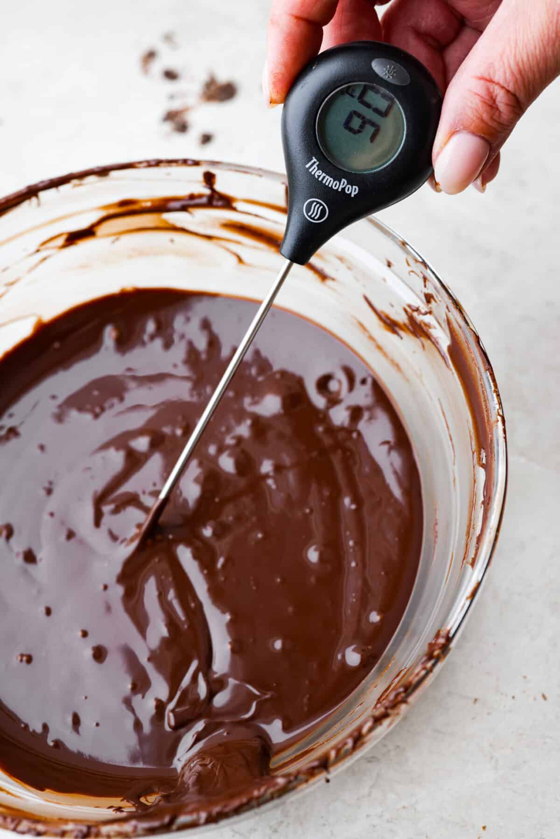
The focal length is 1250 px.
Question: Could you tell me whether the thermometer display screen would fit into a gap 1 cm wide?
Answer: No

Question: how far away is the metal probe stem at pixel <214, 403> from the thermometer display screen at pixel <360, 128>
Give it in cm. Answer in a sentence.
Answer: The estimated distance from the metal probe stem at pixel <214, 403> to the thermometer display screen at pixel <360, 128> is 10 cm.

